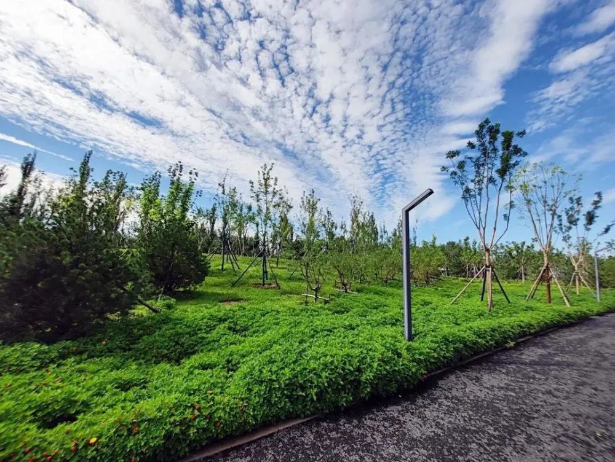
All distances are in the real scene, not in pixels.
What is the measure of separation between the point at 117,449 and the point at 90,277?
3694 millimetres

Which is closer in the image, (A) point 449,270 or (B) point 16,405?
(B) point 16,405

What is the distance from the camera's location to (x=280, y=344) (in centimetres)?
459

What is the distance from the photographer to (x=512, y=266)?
87.2 feet

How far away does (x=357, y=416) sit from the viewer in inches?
125

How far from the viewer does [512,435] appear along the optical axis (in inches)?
113

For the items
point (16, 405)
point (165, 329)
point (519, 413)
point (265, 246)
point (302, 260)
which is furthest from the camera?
point (265, 246)

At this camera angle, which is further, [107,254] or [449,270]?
[449,270]

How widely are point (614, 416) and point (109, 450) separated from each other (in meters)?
5.60

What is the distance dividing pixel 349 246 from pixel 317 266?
212 inches

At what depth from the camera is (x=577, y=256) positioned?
17500mm

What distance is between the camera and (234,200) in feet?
54.0

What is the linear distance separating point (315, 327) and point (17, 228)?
5937 mm

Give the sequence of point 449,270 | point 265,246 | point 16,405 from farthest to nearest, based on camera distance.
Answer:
point 449,270, point 265,246, point 16,405

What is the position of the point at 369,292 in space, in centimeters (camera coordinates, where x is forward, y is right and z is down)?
(1182, 278, 278)

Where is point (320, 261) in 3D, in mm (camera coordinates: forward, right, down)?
(9938, 476, 1150)

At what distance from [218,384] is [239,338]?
194cm

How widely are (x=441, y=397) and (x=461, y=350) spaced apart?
1.70 meters

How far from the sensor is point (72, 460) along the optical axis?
78.3 inches

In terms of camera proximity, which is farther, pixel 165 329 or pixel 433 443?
pixel 165 329

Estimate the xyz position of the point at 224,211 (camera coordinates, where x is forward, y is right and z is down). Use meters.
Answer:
(16.14, -5.08, -1.23)

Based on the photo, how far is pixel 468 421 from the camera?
3129mm

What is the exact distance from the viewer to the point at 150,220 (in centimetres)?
1509
